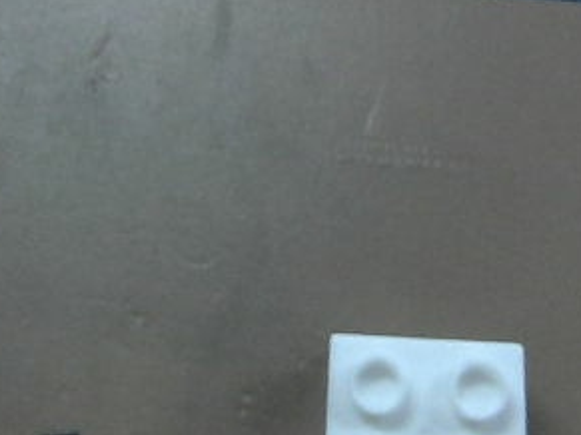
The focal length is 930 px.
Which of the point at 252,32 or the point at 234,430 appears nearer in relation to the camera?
the point at 234,430

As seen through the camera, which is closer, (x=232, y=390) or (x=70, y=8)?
(x=232, y=390)

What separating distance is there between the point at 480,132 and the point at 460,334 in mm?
40

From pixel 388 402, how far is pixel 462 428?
0.041 ft

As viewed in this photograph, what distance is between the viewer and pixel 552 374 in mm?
174

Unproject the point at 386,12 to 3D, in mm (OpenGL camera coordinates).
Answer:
(20, 43, -194)

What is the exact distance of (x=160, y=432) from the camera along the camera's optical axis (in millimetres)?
174

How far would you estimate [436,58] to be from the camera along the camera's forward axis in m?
0.191

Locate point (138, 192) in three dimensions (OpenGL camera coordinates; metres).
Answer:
(-0.030, 0.005, -0.185)

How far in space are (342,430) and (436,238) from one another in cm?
4.5

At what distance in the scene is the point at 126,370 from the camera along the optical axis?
0.177m

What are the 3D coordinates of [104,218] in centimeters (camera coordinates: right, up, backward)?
(-3.7, 0.0, -18.4)

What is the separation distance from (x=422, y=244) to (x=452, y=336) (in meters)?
0.018

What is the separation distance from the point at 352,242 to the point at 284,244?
0.043 feet

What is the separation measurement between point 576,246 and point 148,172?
0.085 metres

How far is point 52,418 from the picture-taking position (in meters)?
0.175

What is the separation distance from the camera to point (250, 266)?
18.1 cm

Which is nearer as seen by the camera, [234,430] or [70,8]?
[234,430]

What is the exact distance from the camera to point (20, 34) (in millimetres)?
195

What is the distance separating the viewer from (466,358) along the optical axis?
6.12 inches

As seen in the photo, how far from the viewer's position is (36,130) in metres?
0.190
